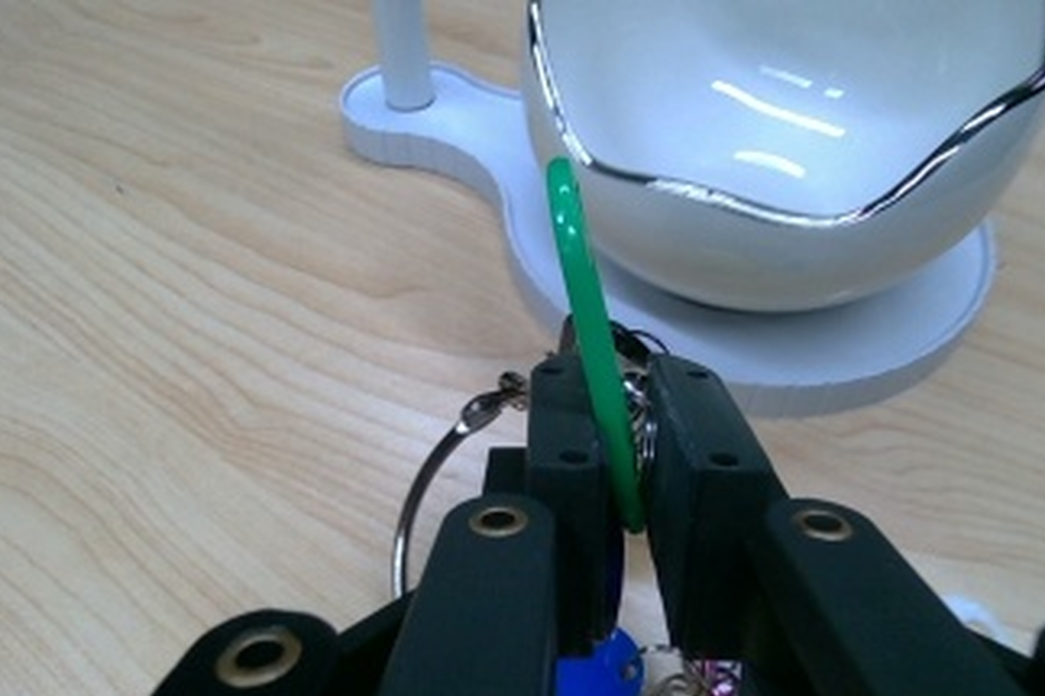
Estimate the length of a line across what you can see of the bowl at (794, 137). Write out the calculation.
Actual span ≈ 11.6 cm
Edges: (538, 157), (1023, 157)
Span in the image = 1023 - 538 = 485 px
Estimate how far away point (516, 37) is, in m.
0.351
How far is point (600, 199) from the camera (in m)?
0.173
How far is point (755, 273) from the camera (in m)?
0.169
